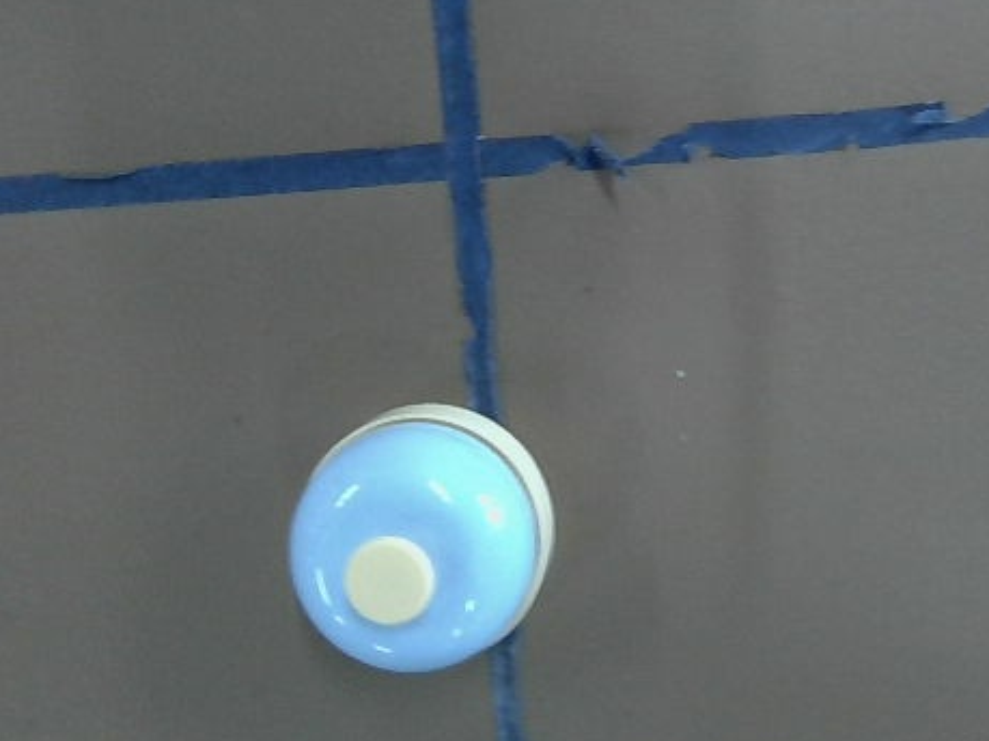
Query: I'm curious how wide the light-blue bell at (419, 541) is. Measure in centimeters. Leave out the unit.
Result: 6.0
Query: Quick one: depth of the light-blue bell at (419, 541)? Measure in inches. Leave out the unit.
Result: 8.8
